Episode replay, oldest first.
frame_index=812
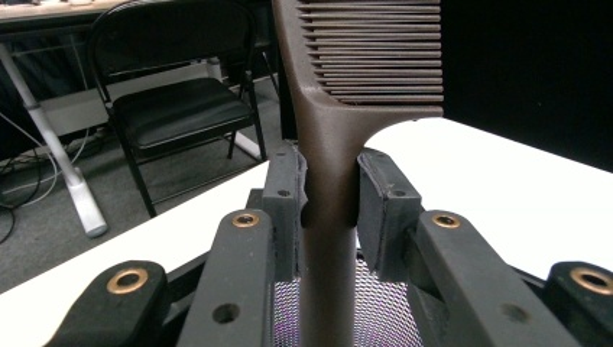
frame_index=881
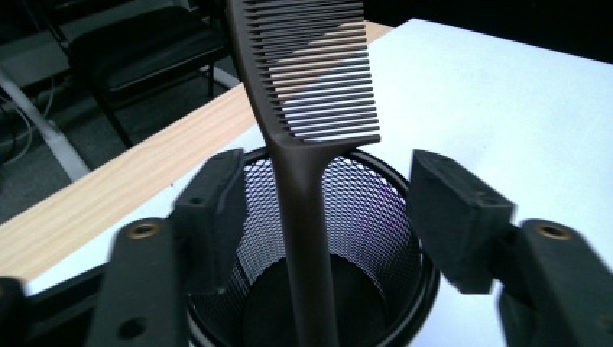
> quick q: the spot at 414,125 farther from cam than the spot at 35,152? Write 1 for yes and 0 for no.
0
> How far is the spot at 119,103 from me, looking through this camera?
about 843 millimetres
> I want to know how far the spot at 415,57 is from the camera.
about 375 millimetres
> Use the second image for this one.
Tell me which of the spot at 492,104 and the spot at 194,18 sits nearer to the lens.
the spot at 492,104
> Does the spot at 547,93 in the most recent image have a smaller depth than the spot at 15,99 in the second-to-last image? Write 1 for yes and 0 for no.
1
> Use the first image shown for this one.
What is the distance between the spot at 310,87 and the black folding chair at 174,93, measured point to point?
about 1137 millimetres
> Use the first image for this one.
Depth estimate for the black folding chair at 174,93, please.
about 1106 millimetres
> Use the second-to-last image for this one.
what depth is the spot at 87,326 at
about 49 millimetres
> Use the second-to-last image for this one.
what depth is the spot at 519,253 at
about 271 millimetres
